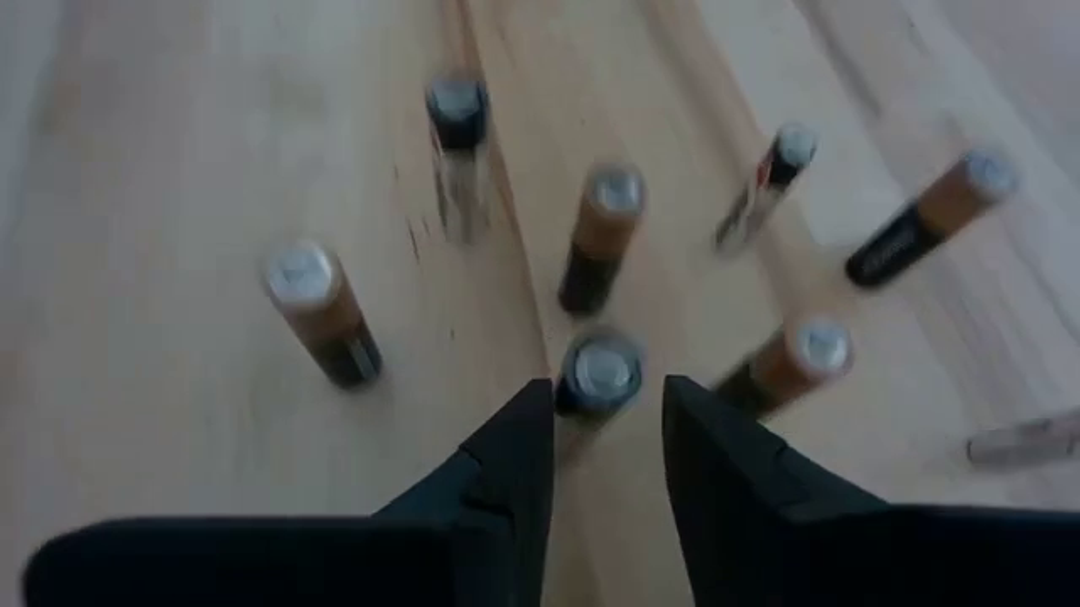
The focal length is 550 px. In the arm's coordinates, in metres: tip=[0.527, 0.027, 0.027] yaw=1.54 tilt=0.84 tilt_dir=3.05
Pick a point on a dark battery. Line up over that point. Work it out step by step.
Dark battery: pixel (598, 386)
Spot straight below the gripper: (596, 401)
Offset right in the picture: about -0.002 m
Offset up in the picture: about -0.003 m
Picture right, in the arm's axes = (cos(yaw), sin(yaw)) = (cos(1.54), sin(1.54)) = (0.031, 1.000)
Picture up, in the arm's axes = (-sin(yaw), cos(yaw)) = (-1.000, 0.031)
Move = offset right * picture right + offset up * picture up = -0.002 * (0.031, 1.000) + (-0.003) * (-1.000, 0.031) = (0.003, -0.002) m
Target = tip + move = (0.527, 0.027) + (0.003, -0.002) = (0.530, 0.025) m
Length of the move = sqrt(0.003^2 + (-0.002)^2) = 0.004 m
Lined up before moving (within 0.02 m)? 0.004 < 0.02, so yes
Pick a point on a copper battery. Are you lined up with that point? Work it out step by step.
Copper battery: pixel (976, 184)
Spot straight below the gripper: (596, 401)
Offset right in the picture: about 0.088 m
Offset up in the picture: about 0.051 m
Picture right, in the arm's axes = (cos(yaw), sin(yaw)) = (cos(1.54), sin(1.54)) = (0.031, 1.000)
Picture up, in the arm's axes = (-sin(yaw), cos(yaw)) = (-1.000, 0.031)
Move = offset right * picture right + offset up * picture up = 0.088 * (0.031, 1.000) + 0.051 * (-1.000, 0.031) = (-0.048, 0.090) m
Target = tip + move = (0.527, 0.027) + (-0.048, 0.090) = (0.479, 0.117) m
Length of the move = sqrt((-0.048)^2 + 0.090^2) = 0.102 m
Lined up (within 0.02 m)? 0.102 >= 0.02, so no
